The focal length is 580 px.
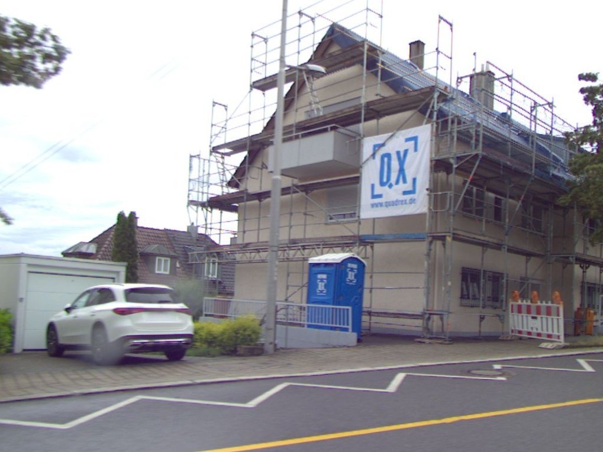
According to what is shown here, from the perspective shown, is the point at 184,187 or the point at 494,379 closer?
the point at 494,379

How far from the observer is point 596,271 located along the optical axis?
2486 centimetres

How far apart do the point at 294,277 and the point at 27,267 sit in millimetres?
9660

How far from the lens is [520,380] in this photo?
7.98m

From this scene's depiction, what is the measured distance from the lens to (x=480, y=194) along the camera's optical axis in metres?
18.3

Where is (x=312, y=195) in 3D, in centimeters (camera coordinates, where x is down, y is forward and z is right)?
(-105, 2141, 37)

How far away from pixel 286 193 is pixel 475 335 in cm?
905

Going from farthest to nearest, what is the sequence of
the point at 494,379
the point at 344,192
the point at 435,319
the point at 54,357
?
the point at 344,192, the point at 435,319, the point at 54,357, the point at 494,379

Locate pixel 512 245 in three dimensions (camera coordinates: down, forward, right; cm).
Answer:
(64, 1917, 680)

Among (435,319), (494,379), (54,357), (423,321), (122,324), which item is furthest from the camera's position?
(435,319)

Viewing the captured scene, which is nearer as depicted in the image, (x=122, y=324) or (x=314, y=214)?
(x=122, y=324)

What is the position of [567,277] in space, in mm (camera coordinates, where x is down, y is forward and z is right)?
(1950, 22917, 10255)

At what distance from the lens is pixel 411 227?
18.3 meters

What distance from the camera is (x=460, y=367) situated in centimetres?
895

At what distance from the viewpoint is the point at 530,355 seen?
1046 cm

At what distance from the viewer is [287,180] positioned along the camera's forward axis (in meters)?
22.4

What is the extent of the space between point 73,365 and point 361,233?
9.71 metres

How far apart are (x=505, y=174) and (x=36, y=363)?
45.3 ft

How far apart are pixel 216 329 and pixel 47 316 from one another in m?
5.01

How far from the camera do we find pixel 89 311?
1181 cm

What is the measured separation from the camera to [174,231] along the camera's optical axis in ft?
137

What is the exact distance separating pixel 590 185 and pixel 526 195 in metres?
5.55

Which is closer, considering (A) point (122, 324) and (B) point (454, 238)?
(A) point (122, 324)
